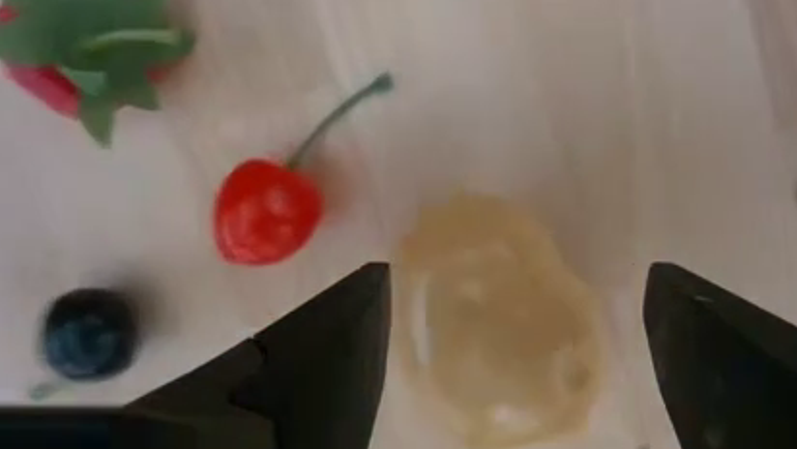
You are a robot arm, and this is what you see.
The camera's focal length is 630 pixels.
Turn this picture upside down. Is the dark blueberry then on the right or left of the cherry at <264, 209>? right
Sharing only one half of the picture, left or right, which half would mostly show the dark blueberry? left
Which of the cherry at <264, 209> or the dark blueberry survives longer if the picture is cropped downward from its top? the dark blueberry
